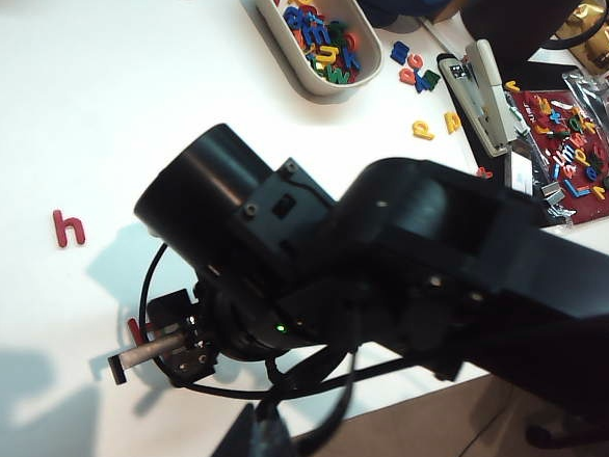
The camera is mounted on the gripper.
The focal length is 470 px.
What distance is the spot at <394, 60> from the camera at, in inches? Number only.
26.0

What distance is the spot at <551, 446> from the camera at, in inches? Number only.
55.5

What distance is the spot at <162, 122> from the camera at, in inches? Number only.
18.6

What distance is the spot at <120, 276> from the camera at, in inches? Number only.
15.8

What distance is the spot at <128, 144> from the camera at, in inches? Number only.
17.6

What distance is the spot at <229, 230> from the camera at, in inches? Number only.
7.6

